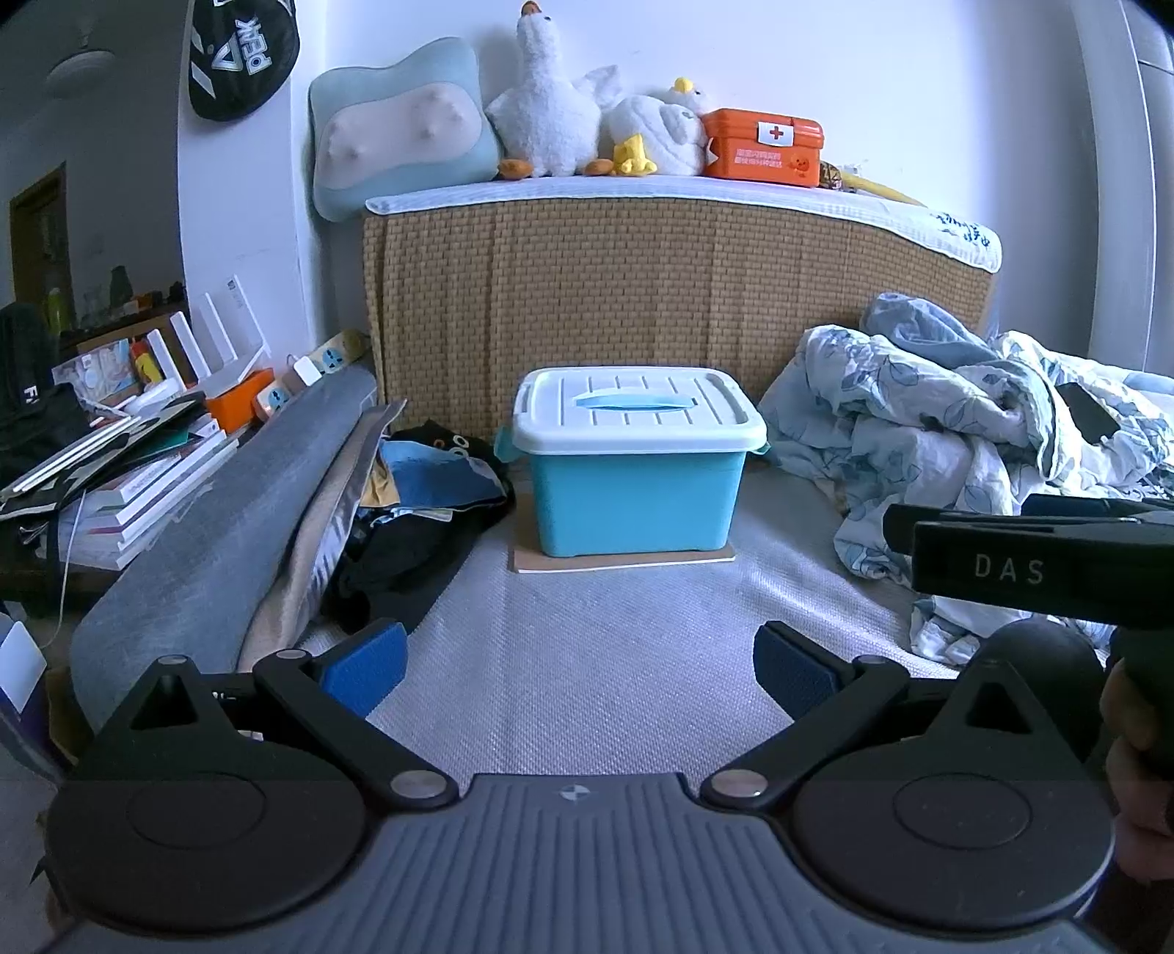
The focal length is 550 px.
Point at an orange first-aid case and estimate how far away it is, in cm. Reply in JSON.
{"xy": [760, 147], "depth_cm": 71.0}
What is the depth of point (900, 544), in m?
0.170
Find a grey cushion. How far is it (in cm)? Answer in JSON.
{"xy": [193, 594], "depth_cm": 31.6}
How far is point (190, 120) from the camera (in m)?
0.584
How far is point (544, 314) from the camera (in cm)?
77.7
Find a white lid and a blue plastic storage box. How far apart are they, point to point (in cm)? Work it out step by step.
White lid: pixel (564, 409), depth ≈ 57.3 cm
Blue plastic storage box: pixel (637, 455), depth ≈ 54.1 cm
Offset in the image plane ≈ 8.9 cm
Depth offset = 57.3 - 54.1 = 3.2 cm
Straight-line distance = sqrt(offset in the image plane^2 + depth offset^2) = sqrt(8.9^2 + 3.2^2) = 9.5 cm
